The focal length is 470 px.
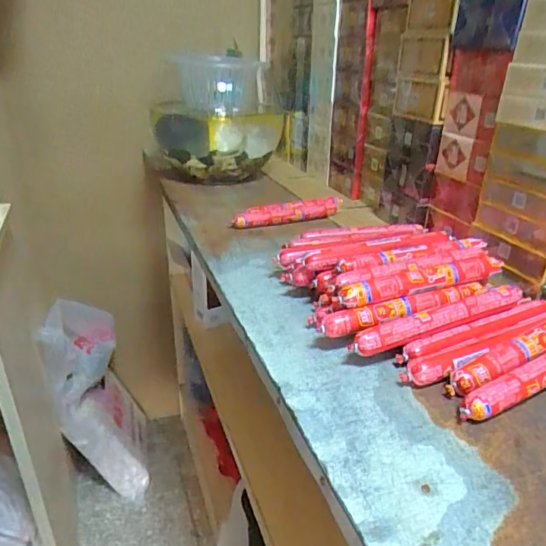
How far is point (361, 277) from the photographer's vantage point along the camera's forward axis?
397mm

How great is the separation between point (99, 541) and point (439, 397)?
3.368 feet

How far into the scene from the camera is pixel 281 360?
0.365 m

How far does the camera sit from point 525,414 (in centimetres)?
31.9

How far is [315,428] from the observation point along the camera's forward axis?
0.989ft

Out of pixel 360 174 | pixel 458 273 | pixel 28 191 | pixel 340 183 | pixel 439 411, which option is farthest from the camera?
pixel 28 191

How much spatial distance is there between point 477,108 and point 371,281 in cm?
27.1

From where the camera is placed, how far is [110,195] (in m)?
0.995

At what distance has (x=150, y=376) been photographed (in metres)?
1.274

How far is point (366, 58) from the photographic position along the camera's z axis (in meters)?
0.704

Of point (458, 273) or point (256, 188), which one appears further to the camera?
point (256, 188)

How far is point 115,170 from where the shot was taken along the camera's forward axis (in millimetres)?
952

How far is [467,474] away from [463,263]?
0.670 feet

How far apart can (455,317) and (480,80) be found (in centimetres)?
28.6

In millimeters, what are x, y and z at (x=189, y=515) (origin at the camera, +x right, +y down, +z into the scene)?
(-203, 590, 1133)

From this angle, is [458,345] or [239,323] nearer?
[458,345]

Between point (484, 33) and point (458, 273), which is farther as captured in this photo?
point (484, 33)

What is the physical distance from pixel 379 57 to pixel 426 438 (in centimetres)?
60.1

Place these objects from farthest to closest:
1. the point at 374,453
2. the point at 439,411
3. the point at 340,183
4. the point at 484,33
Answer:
the point at 340,183, the point at 484,33, the point at 439,411, the point at 374,453

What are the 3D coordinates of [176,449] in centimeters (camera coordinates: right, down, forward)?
(-26.8, 49.2, 129.4)

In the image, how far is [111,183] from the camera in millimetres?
978

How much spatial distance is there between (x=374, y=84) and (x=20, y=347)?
0.830 m

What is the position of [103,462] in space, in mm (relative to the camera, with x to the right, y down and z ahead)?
(-399, 445, 1092)
